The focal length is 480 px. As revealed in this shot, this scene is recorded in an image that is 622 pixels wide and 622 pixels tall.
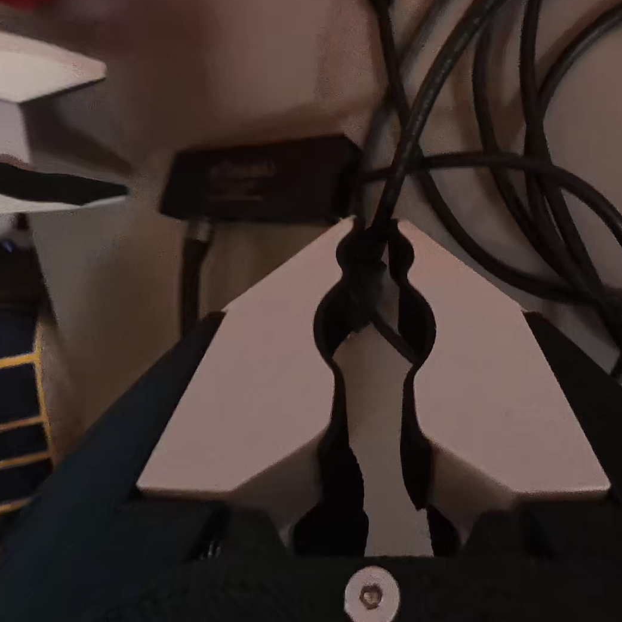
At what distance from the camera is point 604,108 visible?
0.137 m

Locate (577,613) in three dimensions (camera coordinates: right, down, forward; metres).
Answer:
(0.028, 0.030, 0.049)

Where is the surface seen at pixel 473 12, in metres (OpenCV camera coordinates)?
(0.048, -0.088, 0.127)

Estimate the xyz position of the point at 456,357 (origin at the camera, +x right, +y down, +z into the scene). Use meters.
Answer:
(0.027, 0.008, 0.084)

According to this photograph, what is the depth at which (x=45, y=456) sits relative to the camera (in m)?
0.329

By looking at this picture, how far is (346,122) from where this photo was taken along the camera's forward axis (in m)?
0.191

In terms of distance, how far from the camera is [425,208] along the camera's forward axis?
17.4 centimetres

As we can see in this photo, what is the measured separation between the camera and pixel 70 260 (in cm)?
29.8

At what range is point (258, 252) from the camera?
8.71 inches

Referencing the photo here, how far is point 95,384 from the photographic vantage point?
28.9cm

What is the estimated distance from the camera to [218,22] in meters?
0.227

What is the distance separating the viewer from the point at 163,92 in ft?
0.820
